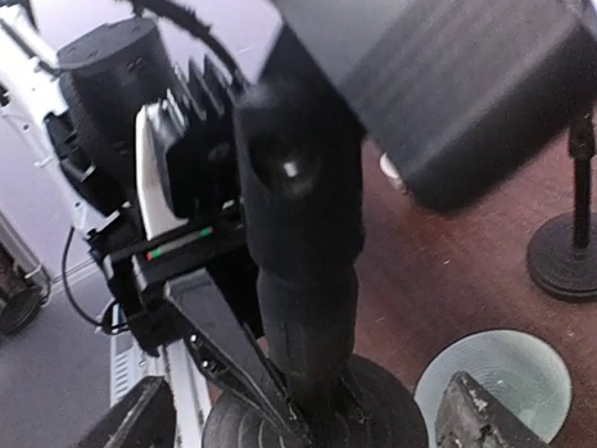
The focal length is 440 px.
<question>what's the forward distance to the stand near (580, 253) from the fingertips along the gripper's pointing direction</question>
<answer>Depth-wise, along the approach, the stand near (580, 253) lies in front of the fingers by 224 mm.</answer>
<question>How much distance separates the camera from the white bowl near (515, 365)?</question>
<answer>In this image, the depth of the white bowl near (515, 365) is roughly 270 mm.</answer>
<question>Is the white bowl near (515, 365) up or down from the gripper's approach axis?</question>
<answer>For pointing at the white bowl near (515, 365), the required vertical shift in the tool frame is down.</answer>
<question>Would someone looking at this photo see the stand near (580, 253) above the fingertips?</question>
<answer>Yes.</answer>
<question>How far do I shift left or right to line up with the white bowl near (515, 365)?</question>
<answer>To be in line with the white bowl near (515, 365), the fingertips should slide 158 mm to the right.</answer>
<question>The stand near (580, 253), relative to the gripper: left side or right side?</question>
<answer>Relative to my fingers, the stand near (580, 253) is on my right.</answer>
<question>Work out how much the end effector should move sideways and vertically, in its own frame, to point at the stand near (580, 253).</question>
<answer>Aligning the claw with the stand near (580, 253) in the gripper frame takes 266 mm to the right and 128 mm down.</answer>
